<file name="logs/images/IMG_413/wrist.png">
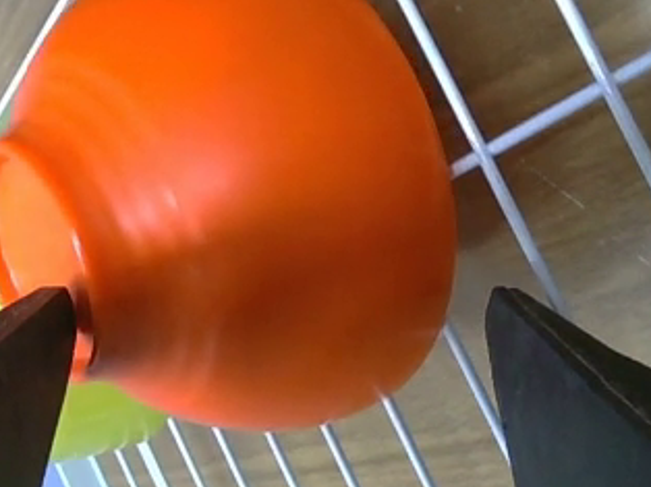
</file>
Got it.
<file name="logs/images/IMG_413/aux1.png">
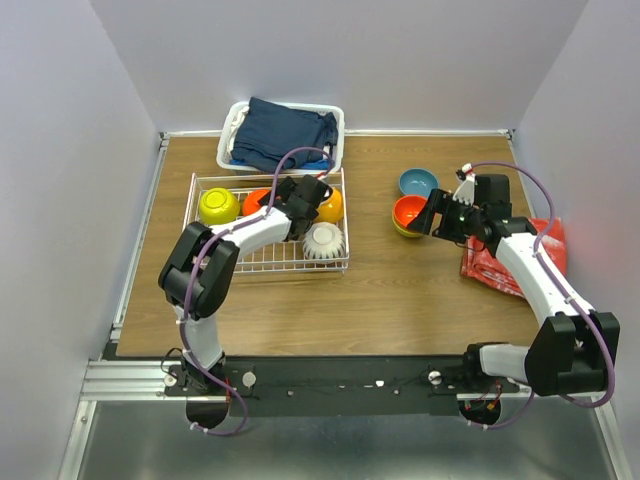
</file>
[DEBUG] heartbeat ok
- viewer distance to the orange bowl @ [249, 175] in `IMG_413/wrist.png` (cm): 13.9
